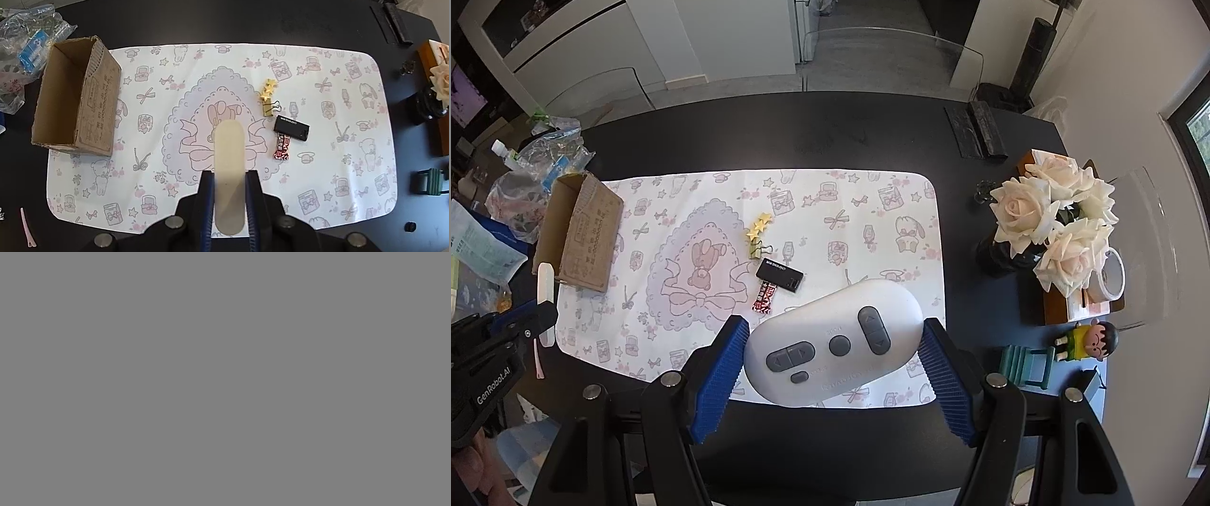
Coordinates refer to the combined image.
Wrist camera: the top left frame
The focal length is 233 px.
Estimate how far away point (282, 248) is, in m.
0.068
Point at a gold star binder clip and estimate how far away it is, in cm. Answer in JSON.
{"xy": [270, 101], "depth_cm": 44.7}
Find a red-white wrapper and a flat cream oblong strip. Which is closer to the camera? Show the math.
Red-white wrapper: pixel (281, 149), depth ≈ 42.4 cm
Flat cream oblong strip: pixel (229, 154), depth ≈ 12.6 cm
Compare the depths: 12.6 < 42.4
Answer: flat cream oblong strip
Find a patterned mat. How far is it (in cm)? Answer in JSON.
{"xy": [338, 132], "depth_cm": 44.8}
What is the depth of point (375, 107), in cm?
46.9
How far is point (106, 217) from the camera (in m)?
0.383
